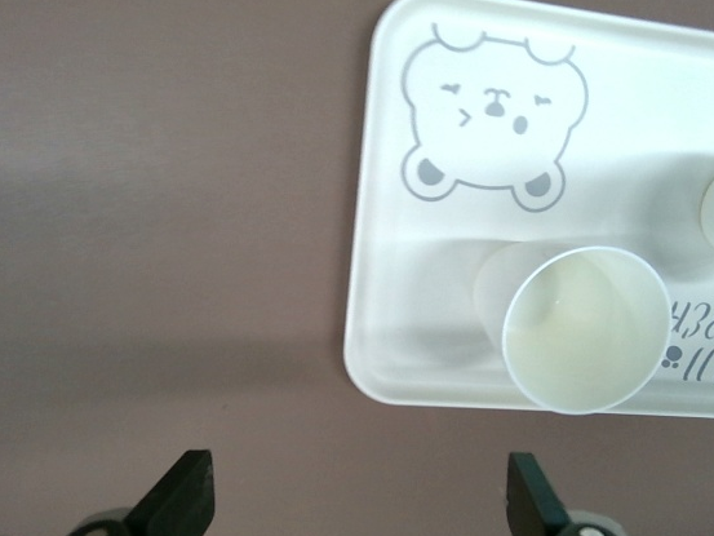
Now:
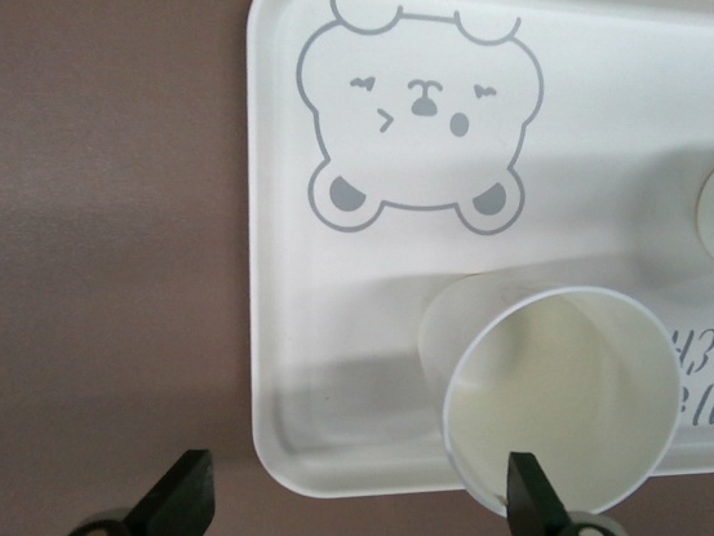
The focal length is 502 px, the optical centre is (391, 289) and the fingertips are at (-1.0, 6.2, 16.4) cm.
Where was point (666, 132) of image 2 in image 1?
[682, 142]
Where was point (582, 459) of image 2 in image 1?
[594, 379]
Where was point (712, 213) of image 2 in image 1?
[713, 208]
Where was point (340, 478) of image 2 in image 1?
[405, 390]
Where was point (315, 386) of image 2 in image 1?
[393, 319]
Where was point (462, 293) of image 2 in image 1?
[514, 253]
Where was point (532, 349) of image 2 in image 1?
[563, 302]
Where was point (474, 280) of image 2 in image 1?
[521, 246]
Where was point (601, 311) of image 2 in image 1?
[616, 269]
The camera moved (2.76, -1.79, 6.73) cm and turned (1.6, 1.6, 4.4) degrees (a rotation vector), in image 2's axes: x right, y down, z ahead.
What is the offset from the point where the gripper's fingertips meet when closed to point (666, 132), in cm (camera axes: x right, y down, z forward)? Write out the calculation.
Same point in image 1: (682, 142)
Lens distortion: small
Without the rotation = (682, 142) rotated by (-1.6, -1.6, -4.4) degrees = (650, 138)
Disparity in x = 650 - 666 = -16 px
Pixels from centre = 650 - 391 = 259 px
Depth = (focal length · move right - pixels from centre · move ahead) / disparity = (502 · 2.76 - 259 · 6.73) / (-16) = (1385.52 - 1743.07) / (-16) = -357.55 / (-16) = 22.3 cm
Right of the camera = (x - centre x) · depth / focal length = (666 - 391) · 22.3 / 502 = 12.2 cm
Down from the camera = (y - centre y) · depth / focal length = (132 - 289) · 22.3 / 502 = -7.0 cm
From the fingertips = (right, down, depth) - fingertips = (12.2, -7.0, 22.3) - (-1.0, 6.2, 16.4) = (13.2, -13.2, 5.9) cm
Between the fingers? no
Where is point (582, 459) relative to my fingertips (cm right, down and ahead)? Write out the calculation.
Same point in image 1: (594, 379)
Lens distortion: small
Without the rotation = (594, 379) rotated by (-1.6, -1.6, -4.4) degrees = (586, 377)
Disparity in y = 377 - 459 = -82 px
Pixels from centre = 377 - 289 = 88 px
Depth = (focal length · move down - pixels from centre · move ahead) / disparity = (502 · (-1.79) - 88 · 6.73) / (-82) = (-898.58 - 592.24) / (-82) = -1490.82 / (-82) = 18.2 cm
Right of the camera = (x - centre x) · depth / focal length = (582 - 391) · 18.2 / 502 = 6.9 cm
Down from the camera = (y - centre y) · depth / focal length = (459 - 289) · 18.2 / 502 = 6.2 cm
From the fingertips = (right, down, depth) - fingertips = (6.9, 6.2, 18.2) - (-1.0, 6.2, 16.4) = (7.9, 0.0, 1.8) cm
Between the fingers? no
